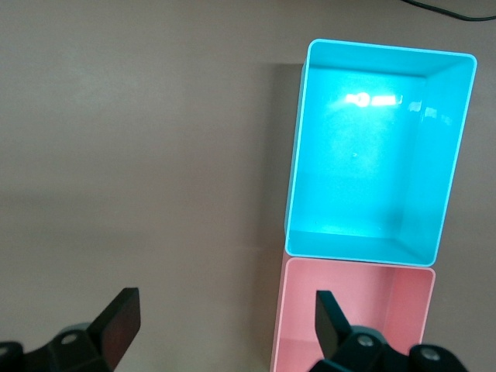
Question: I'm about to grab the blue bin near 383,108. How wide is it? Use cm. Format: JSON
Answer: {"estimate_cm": 24}

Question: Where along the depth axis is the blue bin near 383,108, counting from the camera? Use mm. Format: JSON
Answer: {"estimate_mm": 529}

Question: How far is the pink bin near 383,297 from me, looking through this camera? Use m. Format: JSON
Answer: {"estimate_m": 0.59}

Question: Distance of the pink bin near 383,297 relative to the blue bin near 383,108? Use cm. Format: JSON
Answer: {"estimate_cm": 36}

